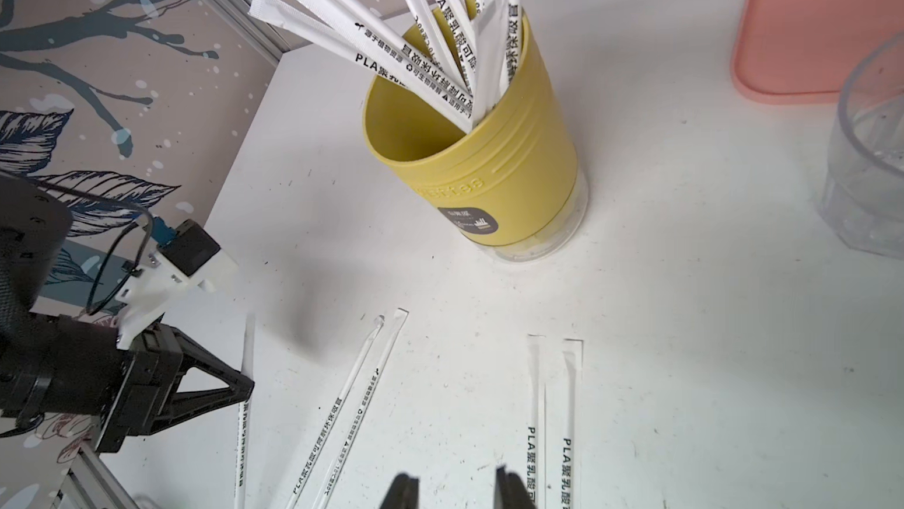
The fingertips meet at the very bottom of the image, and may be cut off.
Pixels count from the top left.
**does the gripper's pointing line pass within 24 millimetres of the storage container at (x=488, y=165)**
Nope.

